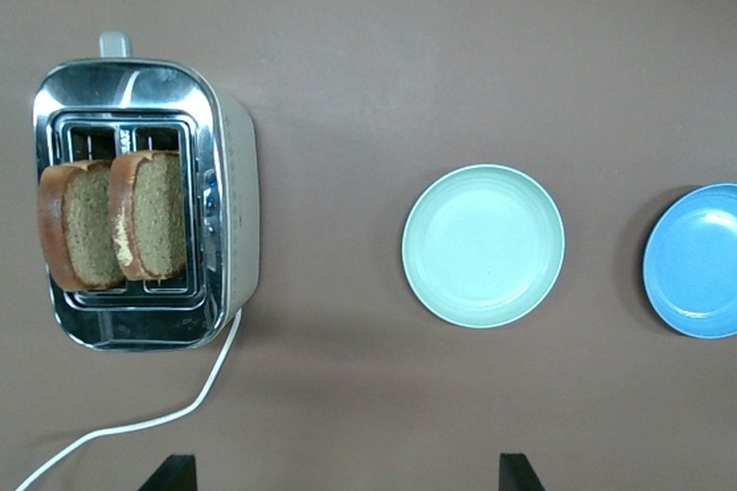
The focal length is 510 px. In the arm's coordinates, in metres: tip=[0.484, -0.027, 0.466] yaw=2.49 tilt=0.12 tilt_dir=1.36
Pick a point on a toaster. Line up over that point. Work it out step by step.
Toaster: at (233, 199)
Going straight down, the gripper lands at: (354, 247)
Gap right in the image ≈ -0.106 m
Gap up in the image ≈ 0.070 m
Image right, in the arm's axes = (cos(yaw), sin(yaw)) = (cos(2.49), sin(2.49)) = (-0.795, 0.606)
Image up, in the arm's axes = (-sin(yaw), cos(yaw)) = (-0.606, -0.795)
Move = gap right · image right + gap up · image up = -0.106 · (-0.795, 0.606) + 0.070 · (-0.606, -0.795) = (0.042, -0.120) m
Target = tip + move = (0.484, -0.027) + (0.042, -0.120) = (0.526, -0.147) m
Distance to move = √(0.042² + (-0.120)²) = 0.127 m
Lined up already (within 0.02 m)? 0.127 ≥ 0.02, so no
